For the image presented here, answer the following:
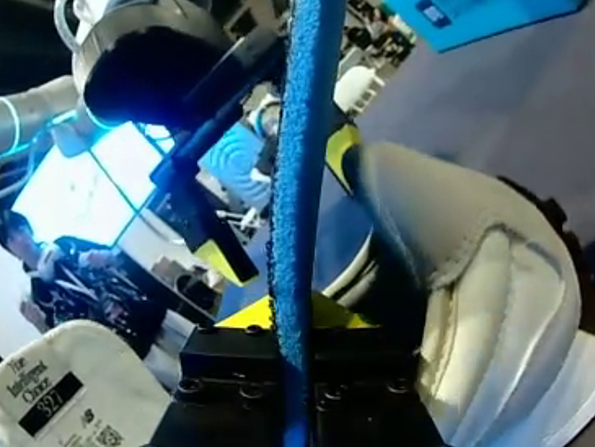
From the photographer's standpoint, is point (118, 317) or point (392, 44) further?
point (392, 44)

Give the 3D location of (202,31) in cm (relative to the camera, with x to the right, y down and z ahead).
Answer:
(-5.4, -10.6, 16.6)

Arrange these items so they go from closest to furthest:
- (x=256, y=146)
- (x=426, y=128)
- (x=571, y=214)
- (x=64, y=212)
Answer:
(x=571, y=214), (x=426, y=128), (x=64, y=212), (x=256, y=146)

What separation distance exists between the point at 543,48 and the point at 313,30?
1.030 ft

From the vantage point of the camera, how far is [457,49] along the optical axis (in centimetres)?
45.2

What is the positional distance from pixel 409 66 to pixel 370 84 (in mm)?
1269

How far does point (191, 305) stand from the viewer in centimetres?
310.9

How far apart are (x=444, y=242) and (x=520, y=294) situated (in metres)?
0.024

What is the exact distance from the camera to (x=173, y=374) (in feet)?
4.611

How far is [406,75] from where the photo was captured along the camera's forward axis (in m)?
0.632

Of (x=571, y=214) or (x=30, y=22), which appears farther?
(x=30, y=22)

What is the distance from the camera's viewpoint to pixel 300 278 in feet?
0.267

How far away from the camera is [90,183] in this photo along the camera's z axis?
1.668 m

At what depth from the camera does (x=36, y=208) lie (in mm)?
1561

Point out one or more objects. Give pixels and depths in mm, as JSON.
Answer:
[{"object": "insole", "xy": [308, 92], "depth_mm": 70}]

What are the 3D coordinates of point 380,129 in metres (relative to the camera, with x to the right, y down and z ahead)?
(0.142, -0.156, 0.554)

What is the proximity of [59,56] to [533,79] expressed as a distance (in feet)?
21.492

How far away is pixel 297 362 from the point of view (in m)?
0.084
